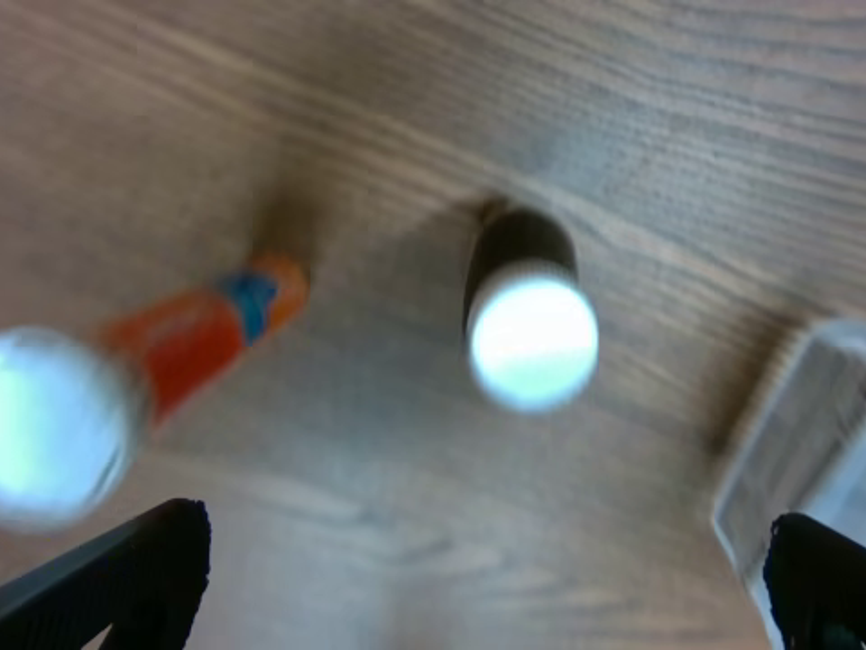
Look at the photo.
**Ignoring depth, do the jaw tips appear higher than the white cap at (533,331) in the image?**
no

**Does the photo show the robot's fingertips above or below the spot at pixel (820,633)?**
above

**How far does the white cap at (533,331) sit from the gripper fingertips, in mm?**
approximately 49 millimeters

